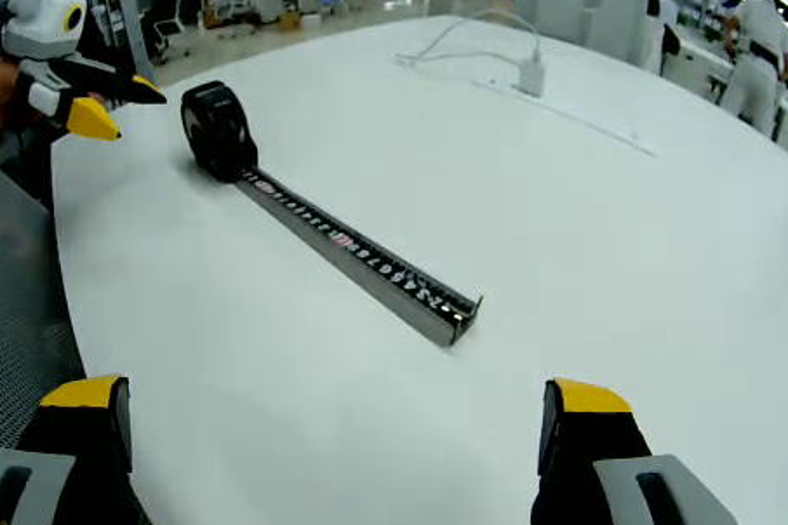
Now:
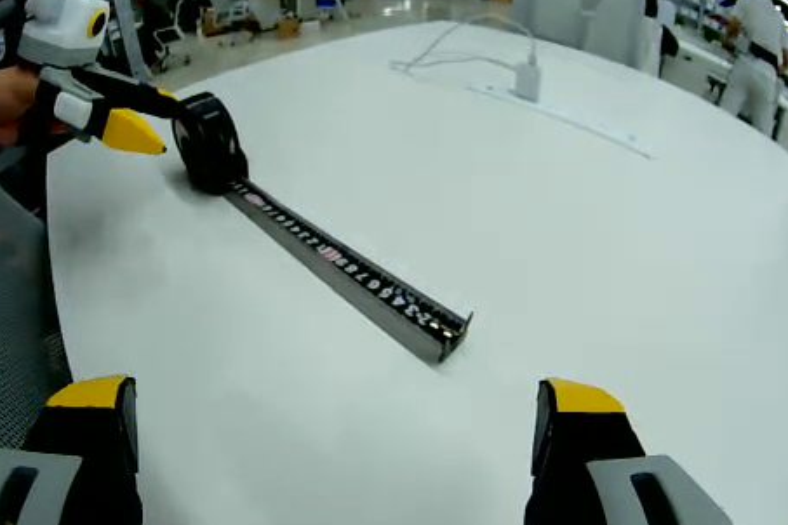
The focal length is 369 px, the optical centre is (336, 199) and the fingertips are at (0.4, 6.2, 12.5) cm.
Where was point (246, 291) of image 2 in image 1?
[257, 276]
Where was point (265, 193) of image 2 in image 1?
[275, 181]
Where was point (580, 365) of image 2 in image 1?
[587, 361]
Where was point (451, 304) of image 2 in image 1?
[461, 288]
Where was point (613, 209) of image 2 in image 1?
[615, 203]
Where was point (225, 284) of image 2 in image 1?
[236, 269]
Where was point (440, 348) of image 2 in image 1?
[452, 331]
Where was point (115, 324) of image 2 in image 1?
[119, 312]
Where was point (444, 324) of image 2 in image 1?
[455, 307]
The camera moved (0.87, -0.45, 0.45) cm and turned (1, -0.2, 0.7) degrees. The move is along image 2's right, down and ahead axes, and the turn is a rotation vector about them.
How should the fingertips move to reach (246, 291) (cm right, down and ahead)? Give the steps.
In image 1: (257, 276)
Lens distortion: too large to triangulate
Depth by eye ≈ 22.6 cm
Right of the camera ≈ -5.8 cm
Down from the camera ≈ 5.8 cm
From the fingertips = (right, down, depth) - fingertips = (-5.8, 5.8, 22.6) - (0.4, 6.2, 12.5) = (-6.2, -0.4, 10.1) cm
Between the fingers? no
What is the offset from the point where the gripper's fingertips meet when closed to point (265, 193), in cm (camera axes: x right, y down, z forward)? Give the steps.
In image 1: (275, 181)
Lens distortion: too large to triangulate
Depth by eye ≈ 30.5 cm
Right of the camera = (x - centre x) × depth / focal length = (265 - 336) × 30.5 / 369 = -5.9 cm
Down from the camera = (y - centre y) × depth / focal length = (193 - 199) × 30.5 / 369 = -0.5 cm
From the fingertips = (right, down, depth) - fingertips = (-5.9, -0.5, 30.5) - (0.4, 6.2, 12.5) = (-6.3, -6.7, 18.0) cm
Between the fingers? no
